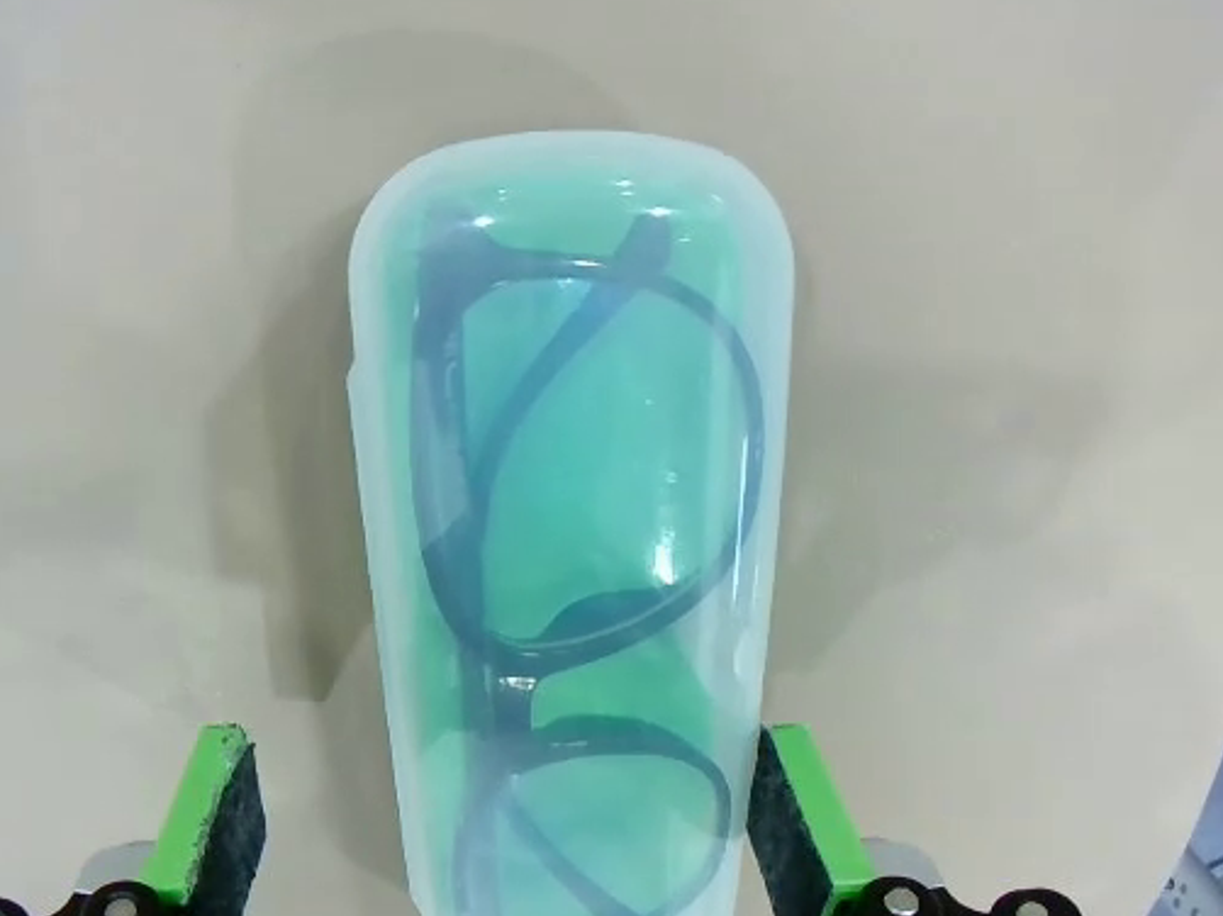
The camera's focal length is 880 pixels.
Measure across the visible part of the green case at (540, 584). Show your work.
Actual size ~ 5.8 cm
Opposite edges: (371, 584), (773, 584)
Apparent size = 773 - 371 = 402 px
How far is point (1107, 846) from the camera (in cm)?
20.9
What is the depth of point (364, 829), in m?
0.17
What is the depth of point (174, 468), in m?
0.14
